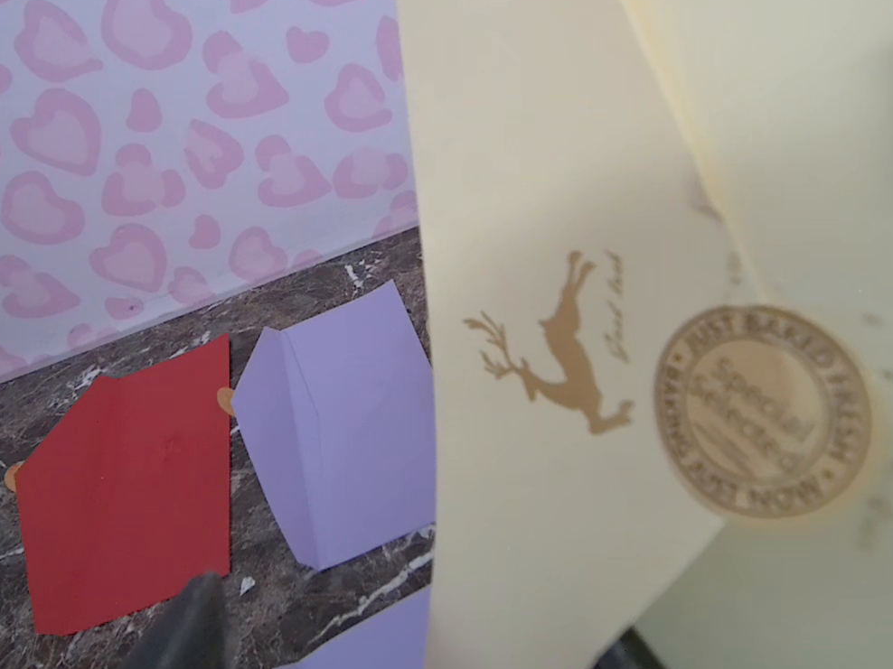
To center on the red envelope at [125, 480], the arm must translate left.
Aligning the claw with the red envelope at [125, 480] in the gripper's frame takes 0.198 m to the left and 0.262 m down.
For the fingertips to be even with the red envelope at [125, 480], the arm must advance 0.279 m.
